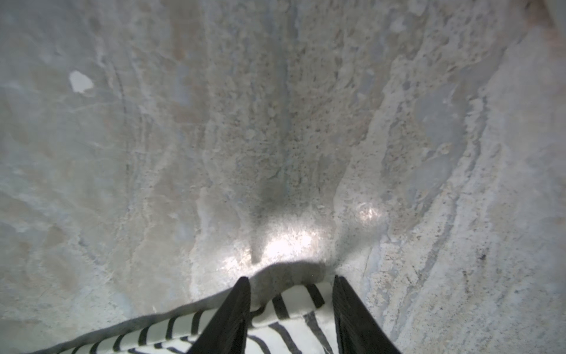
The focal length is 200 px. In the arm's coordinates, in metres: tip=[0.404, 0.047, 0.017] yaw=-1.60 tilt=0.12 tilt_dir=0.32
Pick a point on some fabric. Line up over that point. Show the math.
Fabric: pixel (291, 326)
Where the gripper would land: (288, 269)
Gap right in the picture ≈ 0.002 m
Gap up in the picture ≈ -0.025 m
Picture right, in the arm's axes = (cos(yaw), sin(yaw)) = (cos(-1.60), sin(-1.60)) = (-0.029, -1.000)
Picture up, in the arm's axes = (-sin(yaw), cos(yaw)) = (1.000, -0.029)
Move = gap right × picture right + gap up × picture up = 0.002 × (-0.029, -1.000) + (-0.025) × (1.000, -0.029) = (-0.025, -0.001) m
Target = tip + move = (0.404, 0.047) + (-0.025, -0.001) = (0.379, 0.046) m
Length of the move = √((-0.025)² + (-0.001)²) = 0.025 m
Lined up already (within 0.02 m)? 0.025 ≥ 0.02, so no
